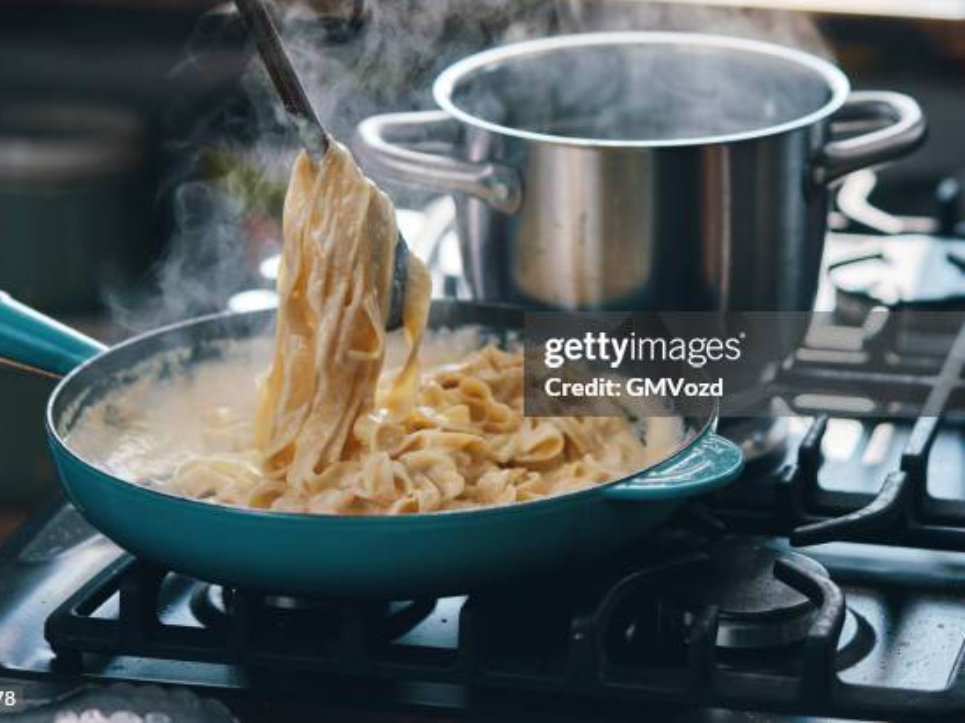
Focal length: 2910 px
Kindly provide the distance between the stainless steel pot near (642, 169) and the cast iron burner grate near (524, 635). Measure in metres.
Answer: 0.24 m
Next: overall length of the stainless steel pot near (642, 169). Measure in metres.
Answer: 0.27 m
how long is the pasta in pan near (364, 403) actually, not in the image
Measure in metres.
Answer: 0.27 m
